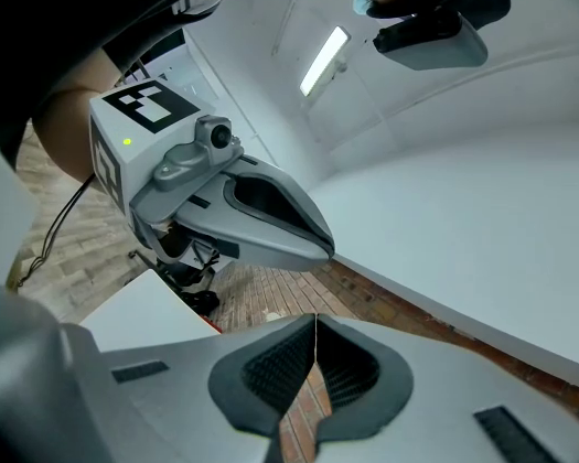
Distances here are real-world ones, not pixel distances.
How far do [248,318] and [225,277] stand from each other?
1.226 metres

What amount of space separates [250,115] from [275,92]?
25.83 inches

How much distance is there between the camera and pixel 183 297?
4.752 ft

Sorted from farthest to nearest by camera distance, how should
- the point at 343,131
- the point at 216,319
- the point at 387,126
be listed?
the point at 343,131 > the point at 387,126 > the point at 216,319

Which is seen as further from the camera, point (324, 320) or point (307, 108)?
point (307, 108)

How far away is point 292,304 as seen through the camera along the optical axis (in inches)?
33.89

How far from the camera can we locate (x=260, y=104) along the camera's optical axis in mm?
2587

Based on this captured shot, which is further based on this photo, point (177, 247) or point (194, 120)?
point (177, 247)

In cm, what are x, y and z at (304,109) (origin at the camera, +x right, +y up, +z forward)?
(21.9, 224.9, 266.5)

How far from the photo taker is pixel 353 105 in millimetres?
1770

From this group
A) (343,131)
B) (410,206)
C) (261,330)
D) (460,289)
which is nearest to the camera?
(261,330)

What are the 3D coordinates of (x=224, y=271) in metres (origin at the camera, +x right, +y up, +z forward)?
(-0.955, -0.580, 2.369)

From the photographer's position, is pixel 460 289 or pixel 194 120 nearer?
pixel 194 120

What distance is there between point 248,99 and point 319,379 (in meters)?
3.626

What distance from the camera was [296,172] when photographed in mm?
2900

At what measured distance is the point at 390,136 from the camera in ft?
5.194

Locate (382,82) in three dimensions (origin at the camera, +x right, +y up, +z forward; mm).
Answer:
(923, 1623, 1242)

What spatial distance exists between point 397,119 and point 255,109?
2.354 m

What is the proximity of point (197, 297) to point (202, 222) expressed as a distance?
174.8 cm

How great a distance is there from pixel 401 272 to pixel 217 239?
0.516m

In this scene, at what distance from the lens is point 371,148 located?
197.2 centimetres

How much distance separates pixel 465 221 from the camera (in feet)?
1.225

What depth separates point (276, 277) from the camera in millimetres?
1250
